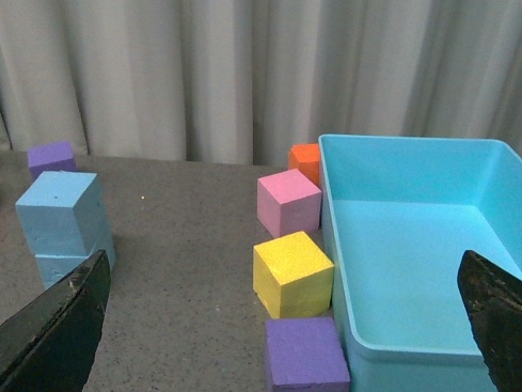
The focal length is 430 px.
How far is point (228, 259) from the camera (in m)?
0.506
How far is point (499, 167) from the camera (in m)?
0.542
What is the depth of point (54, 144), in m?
0.621
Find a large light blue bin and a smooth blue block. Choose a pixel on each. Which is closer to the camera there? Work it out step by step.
Large light blue bin: at (409, 203), depth ≈ 59.8 cm
Smooth blue block: at (61, 209), depth ≈ 38.8 cm
Comparison: 38.8 < 59.8
Answer: smooth blue block
